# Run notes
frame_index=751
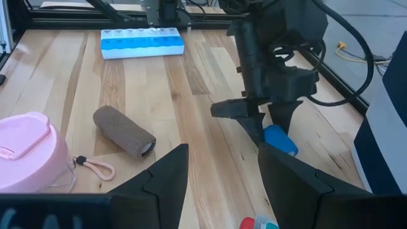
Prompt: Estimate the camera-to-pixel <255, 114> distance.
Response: 0.298m

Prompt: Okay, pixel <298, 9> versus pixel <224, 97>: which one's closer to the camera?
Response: Pixel <298, 9>

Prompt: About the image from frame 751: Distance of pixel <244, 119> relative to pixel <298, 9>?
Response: 0.149m

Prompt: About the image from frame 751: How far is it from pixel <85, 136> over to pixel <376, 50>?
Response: 3.495m

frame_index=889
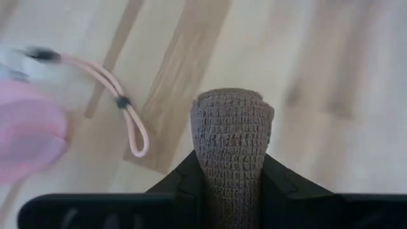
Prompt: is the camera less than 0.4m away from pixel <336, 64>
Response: Yes

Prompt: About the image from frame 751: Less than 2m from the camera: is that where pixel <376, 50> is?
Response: No

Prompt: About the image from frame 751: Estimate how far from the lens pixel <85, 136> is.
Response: 0.324m

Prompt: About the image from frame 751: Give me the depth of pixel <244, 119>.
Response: 0.295m

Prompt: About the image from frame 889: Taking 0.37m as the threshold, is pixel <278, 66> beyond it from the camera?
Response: No

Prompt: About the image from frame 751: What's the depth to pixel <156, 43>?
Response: 0.487m

